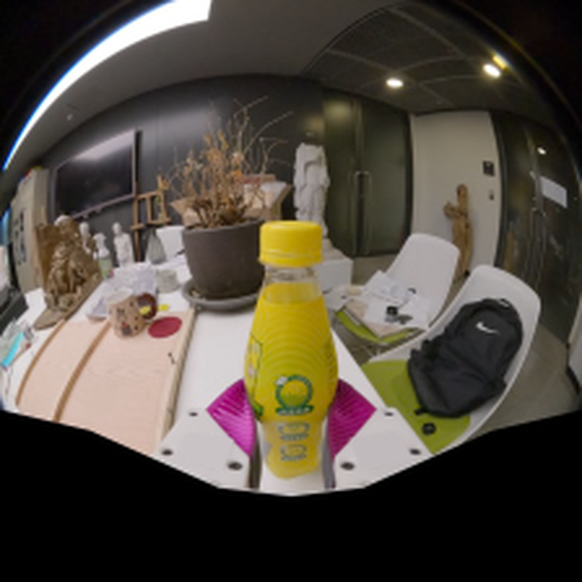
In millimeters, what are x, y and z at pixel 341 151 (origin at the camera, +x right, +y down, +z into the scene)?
(713, -1961, 2737)

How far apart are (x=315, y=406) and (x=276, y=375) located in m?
0.030

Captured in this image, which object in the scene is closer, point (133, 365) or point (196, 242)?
point (133, 365)

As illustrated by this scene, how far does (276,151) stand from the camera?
233.9 cm

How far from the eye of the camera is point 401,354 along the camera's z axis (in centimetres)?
78.7

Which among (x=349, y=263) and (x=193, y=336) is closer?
(x=193, y=336)

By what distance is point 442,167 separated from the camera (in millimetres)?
2554

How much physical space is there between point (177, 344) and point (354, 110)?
3.693 meters

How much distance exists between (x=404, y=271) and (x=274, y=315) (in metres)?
1.287

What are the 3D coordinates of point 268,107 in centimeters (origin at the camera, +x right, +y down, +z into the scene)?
(-27.1, -220.3, 206.1)

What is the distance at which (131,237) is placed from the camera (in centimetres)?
217.8

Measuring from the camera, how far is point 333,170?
282.3cm

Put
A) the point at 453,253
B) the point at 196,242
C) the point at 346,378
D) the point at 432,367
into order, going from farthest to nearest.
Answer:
the point at 453,253
the point at 432,367
the point at 196,242
the point at 346,378

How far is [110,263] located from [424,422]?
4.481ft

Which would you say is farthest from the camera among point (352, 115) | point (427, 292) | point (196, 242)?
point (352, 115)

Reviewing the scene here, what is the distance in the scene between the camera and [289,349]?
4.00 inches

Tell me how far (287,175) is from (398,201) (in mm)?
2017

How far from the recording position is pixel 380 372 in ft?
2.367

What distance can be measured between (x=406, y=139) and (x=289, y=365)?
14.141 feet

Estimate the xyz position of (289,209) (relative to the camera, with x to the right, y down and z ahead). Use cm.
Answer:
(-2.2, -105.8, 283.9)

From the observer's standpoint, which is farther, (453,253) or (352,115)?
(352,115)

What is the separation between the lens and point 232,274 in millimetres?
530

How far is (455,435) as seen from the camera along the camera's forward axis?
413 millimetres
